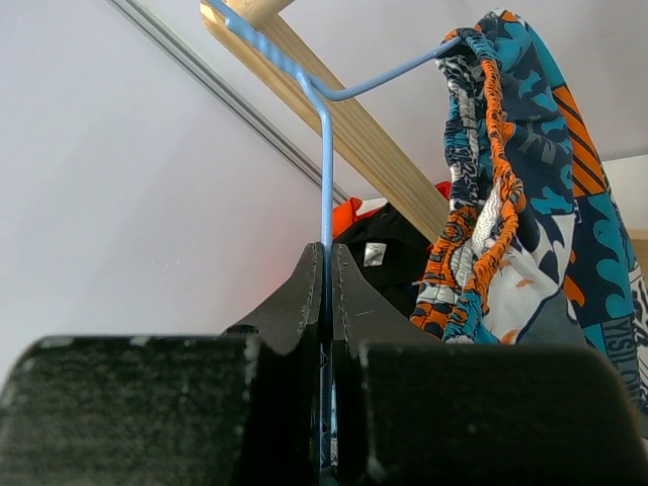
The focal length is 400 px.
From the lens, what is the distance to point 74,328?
0.661m

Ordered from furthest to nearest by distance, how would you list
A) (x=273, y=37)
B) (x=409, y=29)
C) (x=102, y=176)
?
1. (x=102, y=176)
2. (x=409, y=29)
3. (x=273, y=37)

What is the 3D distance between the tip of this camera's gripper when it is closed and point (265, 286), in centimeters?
79.9

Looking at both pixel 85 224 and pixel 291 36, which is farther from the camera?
pixel 85 224

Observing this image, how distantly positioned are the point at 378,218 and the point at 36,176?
0.610 metres

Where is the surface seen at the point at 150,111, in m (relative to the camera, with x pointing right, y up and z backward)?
(-0.354, 0.290, -0.787)

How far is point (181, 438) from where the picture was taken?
31 millimetres

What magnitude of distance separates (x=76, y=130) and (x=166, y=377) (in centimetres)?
82.0

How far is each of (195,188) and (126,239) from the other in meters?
0.184

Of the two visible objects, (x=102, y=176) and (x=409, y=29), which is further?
(x=102, y=176)

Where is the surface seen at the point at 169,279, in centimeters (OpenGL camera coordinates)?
(-30.9, -5.2, -78.2)

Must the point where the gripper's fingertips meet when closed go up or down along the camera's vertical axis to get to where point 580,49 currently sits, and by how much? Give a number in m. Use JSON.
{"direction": "up", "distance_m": 0.274}

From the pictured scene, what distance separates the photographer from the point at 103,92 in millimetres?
729

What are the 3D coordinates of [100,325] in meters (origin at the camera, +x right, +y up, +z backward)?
(-0.396, -0.127, -0.689)

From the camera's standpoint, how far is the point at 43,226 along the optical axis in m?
0.643

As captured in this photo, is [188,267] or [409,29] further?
[188,267]

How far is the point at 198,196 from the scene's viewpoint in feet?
2.768

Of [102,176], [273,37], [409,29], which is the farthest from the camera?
[102,176]

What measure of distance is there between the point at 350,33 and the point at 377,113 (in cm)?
14.5

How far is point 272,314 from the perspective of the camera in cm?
9.1

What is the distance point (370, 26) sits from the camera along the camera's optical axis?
1.808ft

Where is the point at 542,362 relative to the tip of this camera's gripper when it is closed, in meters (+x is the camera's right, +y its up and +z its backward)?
(0.020, 0.008, 0.117)

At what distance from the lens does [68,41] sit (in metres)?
0.694

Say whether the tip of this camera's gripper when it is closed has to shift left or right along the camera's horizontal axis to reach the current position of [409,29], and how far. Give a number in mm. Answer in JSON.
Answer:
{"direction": "right", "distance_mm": 120}

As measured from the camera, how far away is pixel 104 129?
726mm

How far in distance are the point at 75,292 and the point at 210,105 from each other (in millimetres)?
488

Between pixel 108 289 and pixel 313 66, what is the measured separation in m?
0.607
